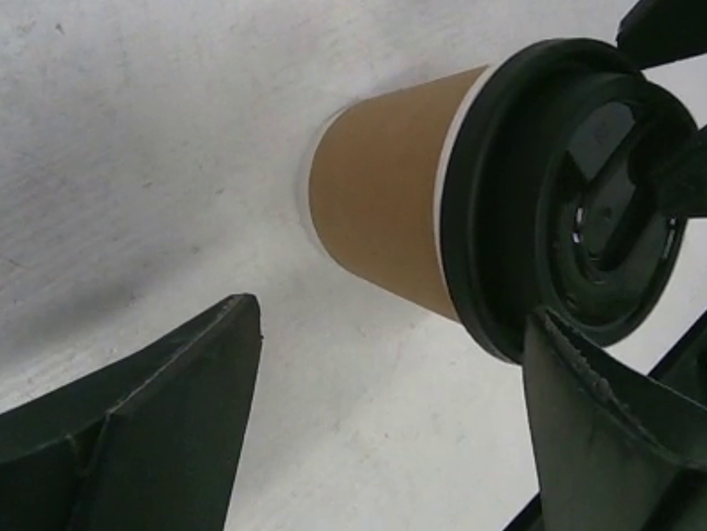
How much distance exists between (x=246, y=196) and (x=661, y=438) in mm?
179

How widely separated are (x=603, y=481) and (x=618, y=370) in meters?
0.023

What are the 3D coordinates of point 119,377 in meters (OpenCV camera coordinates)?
(-0.032, 0.015, 0.102)

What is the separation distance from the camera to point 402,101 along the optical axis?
0.209m

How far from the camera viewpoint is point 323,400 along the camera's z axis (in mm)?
265

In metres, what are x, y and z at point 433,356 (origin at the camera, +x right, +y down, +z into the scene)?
(0.033, 0.037, 0.293)

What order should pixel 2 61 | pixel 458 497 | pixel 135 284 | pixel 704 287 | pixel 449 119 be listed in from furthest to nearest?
pixel 704 287 → pixel 458 497 → pixel 135 284 → pixel 2 61 → pixel 449 119

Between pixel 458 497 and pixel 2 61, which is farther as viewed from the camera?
pixel 458 497

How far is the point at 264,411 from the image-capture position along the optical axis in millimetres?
252

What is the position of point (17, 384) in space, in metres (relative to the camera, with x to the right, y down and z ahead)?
(-0.093, 0.033, 0.205)

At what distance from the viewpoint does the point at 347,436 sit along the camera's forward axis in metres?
0.273

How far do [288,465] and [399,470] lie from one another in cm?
5.4

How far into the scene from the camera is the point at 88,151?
0.680 ft

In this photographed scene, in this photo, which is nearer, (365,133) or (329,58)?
(365,133)

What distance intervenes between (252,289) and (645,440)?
18.0 centimetres

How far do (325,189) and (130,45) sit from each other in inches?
2.83

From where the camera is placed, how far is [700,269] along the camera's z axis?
40.9 centimetres

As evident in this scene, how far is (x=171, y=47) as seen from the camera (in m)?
0.216

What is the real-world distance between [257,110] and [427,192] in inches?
3.45

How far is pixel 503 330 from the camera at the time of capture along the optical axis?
0.565 feet

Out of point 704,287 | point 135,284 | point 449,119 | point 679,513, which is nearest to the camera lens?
point 679,513

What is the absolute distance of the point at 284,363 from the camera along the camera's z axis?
0.253 meters
